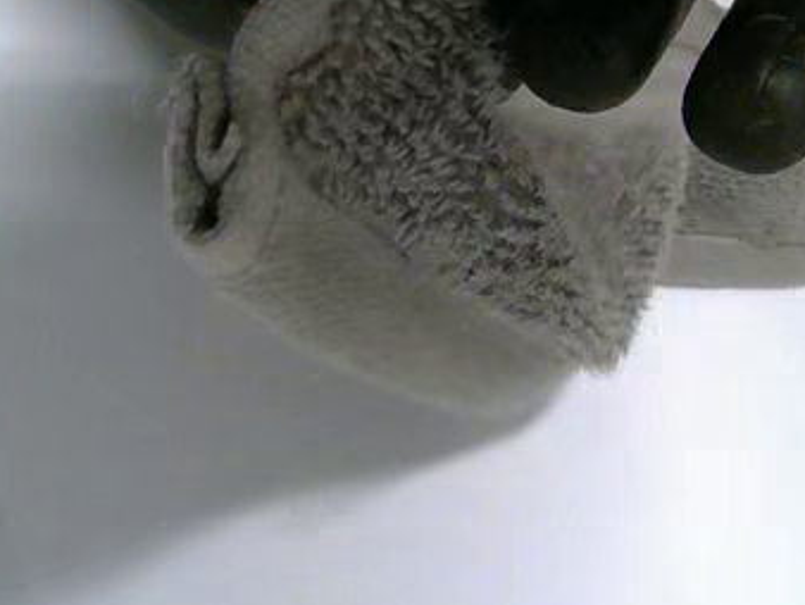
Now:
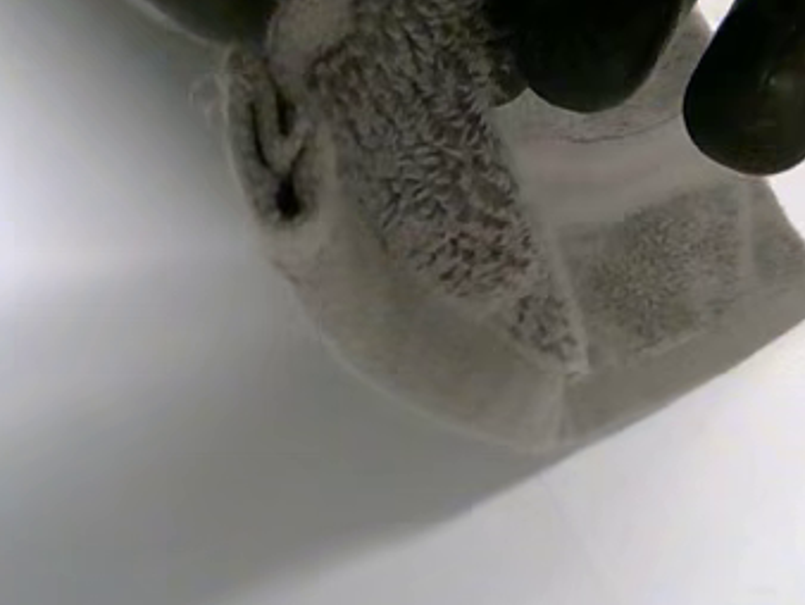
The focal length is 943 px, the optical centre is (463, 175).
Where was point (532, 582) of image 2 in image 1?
out of view
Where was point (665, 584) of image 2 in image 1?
out of view
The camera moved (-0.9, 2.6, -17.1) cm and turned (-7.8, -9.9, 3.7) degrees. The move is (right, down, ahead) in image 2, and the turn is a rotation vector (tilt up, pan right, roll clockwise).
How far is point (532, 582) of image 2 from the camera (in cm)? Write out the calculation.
In image 1: out of view, so can't triangulate
Estimated depth ≈ 26.9 cm
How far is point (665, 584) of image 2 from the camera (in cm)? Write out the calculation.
In image 1: out of view, so can't triangulate
Estimated depth ≈ 29.3 cm
